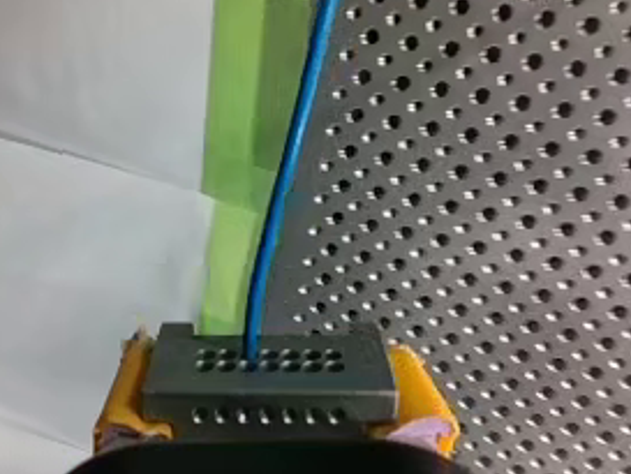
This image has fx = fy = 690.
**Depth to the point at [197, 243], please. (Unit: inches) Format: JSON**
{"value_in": 16.8}

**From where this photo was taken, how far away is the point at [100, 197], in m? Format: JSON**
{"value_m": 0.431}

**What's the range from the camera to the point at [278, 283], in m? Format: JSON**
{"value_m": 0.426}

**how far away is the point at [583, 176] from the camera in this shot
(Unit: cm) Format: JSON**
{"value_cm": 36.7}

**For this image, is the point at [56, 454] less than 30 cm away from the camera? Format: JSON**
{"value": false}

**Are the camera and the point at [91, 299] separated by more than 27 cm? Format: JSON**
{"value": true}

